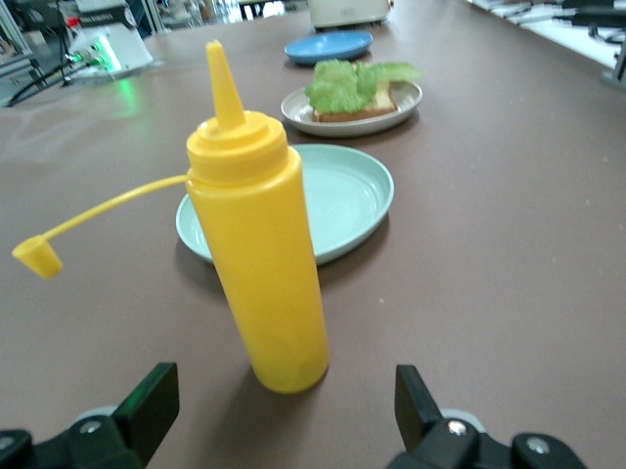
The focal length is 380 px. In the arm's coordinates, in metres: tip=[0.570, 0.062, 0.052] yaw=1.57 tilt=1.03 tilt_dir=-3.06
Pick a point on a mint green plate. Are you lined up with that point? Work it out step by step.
Mint green plate: at (347, 195)
Where the gripper would land if lowered vertically: (309, 431)
Offset right in the image ≈ 0.037 m
Offset up in the image ≈ 0.216 m
Image right, in the arm's axes = (cos(yaw), sin(yaw)) = (cos(1.57), sin(1.57)) = (0.001, 1.000)
Image up, in the arm's axes = (-sin(yaw), cos(yaw)) = (-1.000, 0.001)
Move = offset right * image right + offset up * image up = 0.037 * (0.001, 1.000) + 0.216 * (-1.000, 0.001) = (-0.216, 0.037) m
Goal = tip + move = (0.570, 0.062) + (-0.216, 0.037) = (0.354, 0.099) m
Distance to move = sqrt((-0.216)^2 + 0.037^2) = 0.219 m
Lined up (within 0.02 m)? 0.219 >= 0.02, so no
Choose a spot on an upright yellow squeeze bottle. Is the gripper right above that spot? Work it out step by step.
Upright yellow squeeze bottle: at (259, 255)
Where the gripper would land if lowered vertically: (309, 431)
Offset right in the image ≈ -0.003 m
Offset up in the image ≈ 0.020 m
Image right, in the arm's axes = (cos(yaw), sin(yaw)) = (cos(1.57), sin(1.57)) = (0.001, 1.000)
Image up, in the arm's axes = (-sin(yaw), cos(yaw)) = (-1.000, 0.001)
Move = offset right * image right + offset up * image up = -0.003 * (0.001, 1.000) + 0.020 * (-1.000, 0.001) = (-0.020, -0.003) m
Goal = tip + move = (0.570, 0.062) + (-0.020, -0.003) = (0.550, 0.059) m
Distance to move = sqrt((-0.020)^2 + (-0.003)^2) = 0.02022 m
Lined up (within 0.02 m)? 0.02022 >= 0.02, so no
